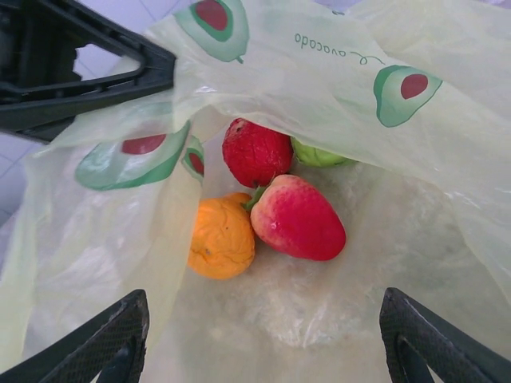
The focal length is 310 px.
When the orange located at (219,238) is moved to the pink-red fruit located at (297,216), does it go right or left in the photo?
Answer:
Right
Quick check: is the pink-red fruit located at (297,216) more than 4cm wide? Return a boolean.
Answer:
True
